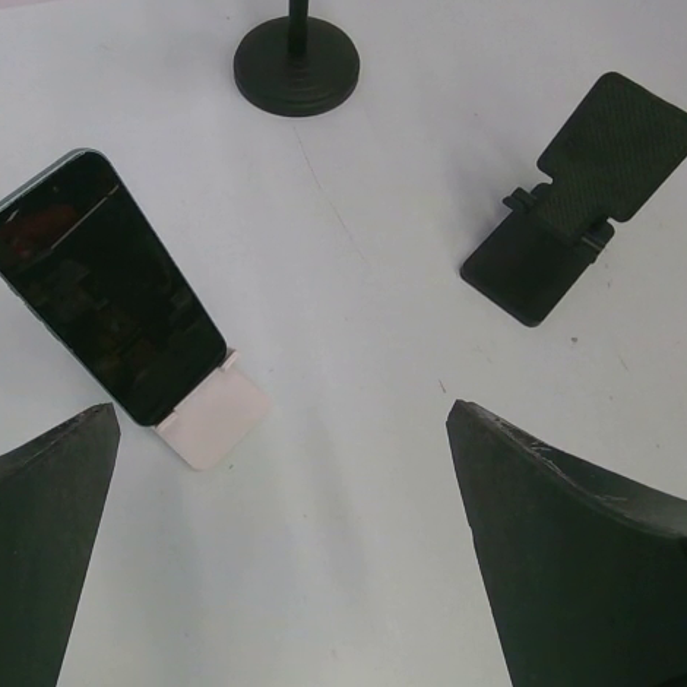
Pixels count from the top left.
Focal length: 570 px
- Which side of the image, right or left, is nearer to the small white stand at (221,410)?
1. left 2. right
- 1
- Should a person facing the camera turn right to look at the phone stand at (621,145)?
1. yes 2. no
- 2
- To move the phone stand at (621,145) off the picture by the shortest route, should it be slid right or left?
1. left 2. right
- 2
